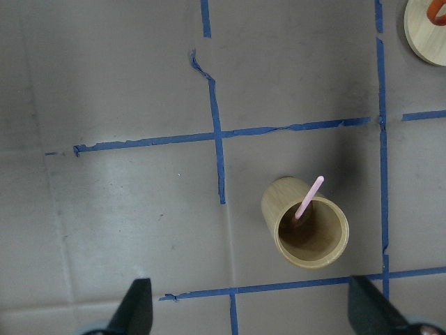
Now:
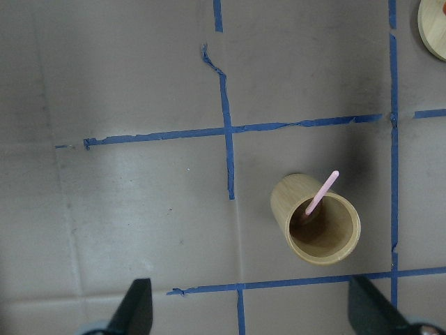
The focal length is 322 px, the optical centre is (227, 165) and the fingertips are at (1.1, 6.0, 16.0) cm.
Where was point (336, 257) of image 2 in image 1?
[326, 261]
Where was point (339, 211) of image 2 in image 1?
[328, 214]
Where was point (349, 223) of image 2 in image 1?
[338, 227]
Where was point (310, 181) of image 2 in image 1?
[299, 185]
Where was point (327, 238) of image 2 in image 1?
[316, 241]
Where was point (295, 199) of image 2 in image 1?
[283, 204]
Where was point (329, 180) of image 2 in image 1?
[315, 185]
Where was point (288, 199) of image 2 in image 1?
[277, 203]
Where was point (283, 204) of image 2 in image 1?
[272, 208]
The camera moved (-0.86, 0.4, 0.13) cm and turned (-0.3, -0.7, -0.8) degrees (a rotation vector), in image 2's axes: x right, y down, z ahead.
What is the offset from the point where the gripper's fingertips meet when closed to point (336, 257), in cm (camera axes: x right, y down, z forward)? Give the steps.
Match in image 1: (326, 261)
Lens distortion: small
Corrected for the turn = (326, 261) rotated by (0.3, 0.7, 0.8) degrees = (329, 261)
Parallax in x = 329 - 336 = -7 px, too small to triangulate
Estimated depth ~ 35.4 cm
Right of the camera = (x - centre x) * depth / focal length = (336 - 227) * 35.4 / 322 = 12.0 cm
Down from the camera = (y - centre y) * depth / focal length = (257 - 165) * 35.4 / 322 = 10.1 cm
From the fingertips = (right, down, depth) - fingertips = (12.0, 10.1, 35.4) - (1.1, 6.0, 16.0) = (10.9, 4.1, 19.4) cm
Between the fingers? no
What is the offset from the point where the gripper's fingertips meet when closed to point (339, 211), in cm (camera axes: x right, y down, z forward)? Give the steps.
Match in image 1: (328, 214)
Lens distortion: small
Corrected for the turn = (328, 214) rotated by (0.3, 0.7, 0.8) degrees = (332, 214)
Parallax in x = 332 - 339 = -7 px, too small to triangulate
Estimated depth ~ 38.7 cm
Right of the camera = (x - centre x) * depth / focal length = (339 - 227) * 38.7 / 322 = 13.5 cm
Down from the camera = (y - centre y) * depth / focal length = (211 - 165) * 38.7 / 322 = 5.5 cm
From the fingertips = (right, down, depth) - fingertips = (13.5, 5.5, 38.7) - (1.1, 6.0, 16.0) = (12.4, -0.5, 22.7) cm
Between the fingers? no
